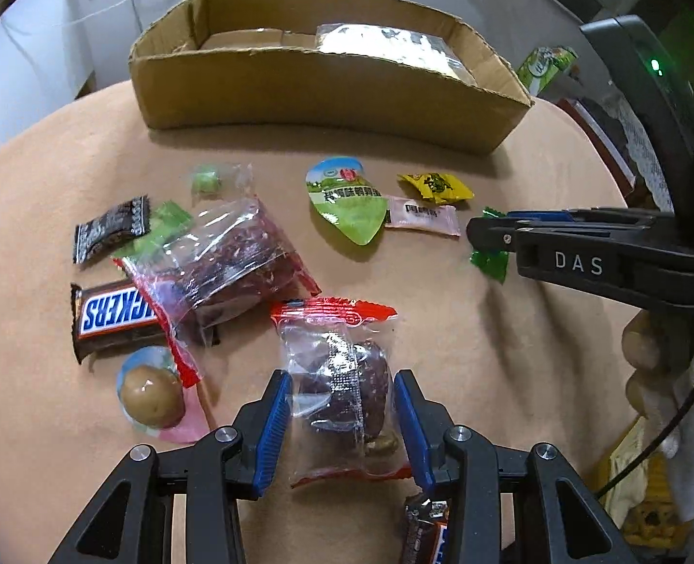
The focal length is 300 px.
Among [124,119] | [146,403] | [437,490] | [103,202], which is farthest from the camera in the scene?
[124,119]

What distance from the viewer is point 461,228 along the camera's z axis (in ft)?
0.554

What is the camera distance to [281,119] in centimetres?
16.0

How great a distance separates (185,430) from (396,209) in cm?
15.1

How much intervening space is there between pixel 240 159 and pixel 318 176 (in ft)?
0.172

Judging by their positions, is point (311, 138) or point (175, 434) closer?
point (175, 434)

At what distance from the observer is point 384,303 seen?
14.1cm

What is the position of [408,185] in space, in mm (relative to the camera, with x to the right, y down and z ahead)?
(37, -58, 170)

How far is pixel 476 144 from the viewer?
7.31 inches

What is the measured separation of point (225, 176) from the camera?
141mm

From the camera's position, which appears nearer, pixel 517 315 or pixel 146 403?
pixel 146 403

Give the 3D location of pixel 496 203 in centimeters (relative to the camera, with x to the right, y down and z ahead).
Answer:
(10.5, -5.7, 18.6)

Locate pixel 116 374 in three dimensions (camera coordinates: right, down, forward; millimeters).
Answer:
(-105, 40, 100)

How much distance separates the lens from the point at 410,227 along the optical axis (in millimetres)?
158

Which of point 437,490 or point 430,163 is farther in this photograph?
point 430,163

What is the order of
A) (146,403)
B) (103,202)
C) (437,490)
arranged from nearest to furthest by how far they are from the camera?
(437,490) → (146,403) → (103,202)

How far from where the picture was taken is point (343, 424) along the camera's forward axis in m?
0.094

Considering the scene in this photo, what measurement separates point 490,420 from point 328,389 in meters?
0.096

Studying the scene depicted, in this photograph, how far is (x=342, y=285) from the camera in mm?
139

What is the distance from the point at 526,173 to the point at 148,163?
11.18 inches

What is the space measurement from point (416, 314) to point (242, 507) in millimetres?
122

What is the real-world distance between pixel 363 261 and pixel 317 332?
50 millimetres

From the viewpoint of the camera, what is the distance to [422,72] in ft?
0.403
